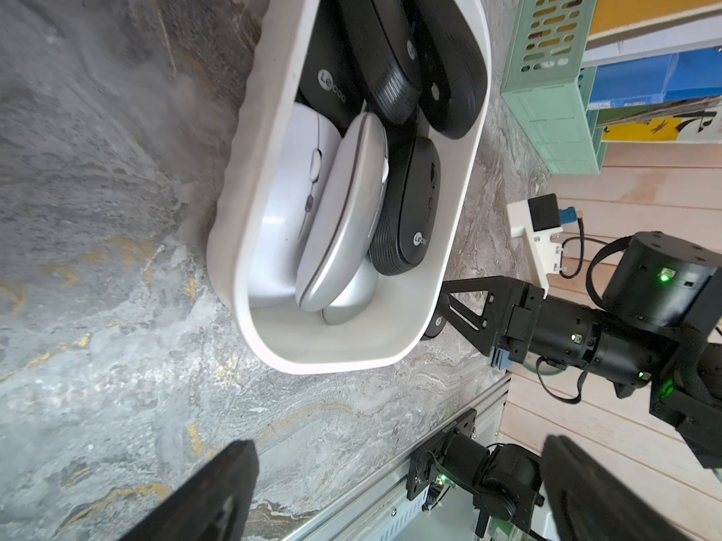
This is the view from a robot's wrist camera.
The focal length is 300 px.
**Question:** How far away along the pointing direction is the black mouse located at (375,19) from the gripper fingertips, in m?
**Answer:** ~0.134 metres.

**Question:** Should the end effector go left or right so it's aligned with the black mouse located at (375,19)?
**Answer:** Left.

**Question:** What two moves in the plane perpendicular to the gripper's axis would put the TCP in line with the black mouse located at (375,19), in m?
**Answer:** Left by 0.012 metres and up by 0.129 metres.

